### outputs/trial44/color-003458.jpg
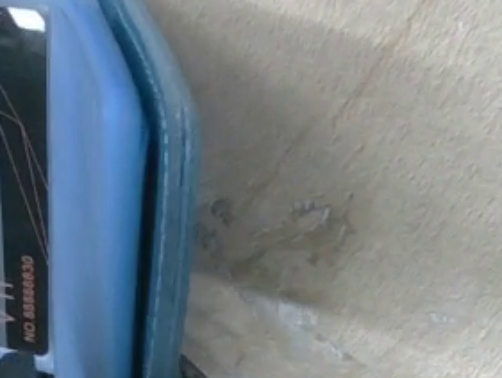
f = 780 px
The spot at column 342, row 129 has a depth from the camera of 0.153 meters.
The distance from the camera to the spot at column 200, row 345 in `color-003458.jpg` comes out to 0.181 meters.
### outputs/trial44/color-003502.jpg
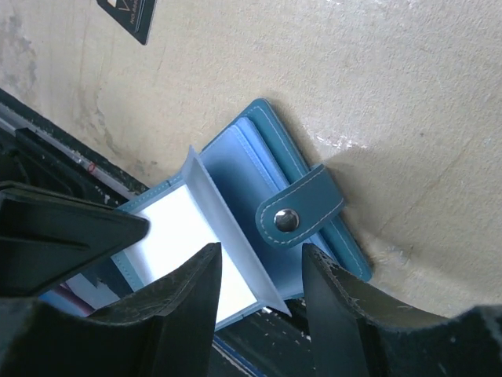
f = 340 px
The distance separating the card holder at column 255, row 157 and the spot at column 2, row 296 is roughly 0.156 meters.
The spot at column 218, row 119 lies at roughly 0.198 meters from the camera.
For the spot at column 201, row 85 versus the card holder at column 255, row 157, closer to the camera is the card holder at column 255, row 157.
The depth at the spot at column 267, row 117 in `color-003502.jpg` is 0.165 meters.
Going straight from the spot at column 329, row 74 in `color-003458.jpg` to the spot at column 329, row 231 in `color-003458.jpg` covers 0.033 meters.
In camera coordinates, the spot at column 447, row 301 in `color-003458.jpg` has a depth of 0.164 meters.
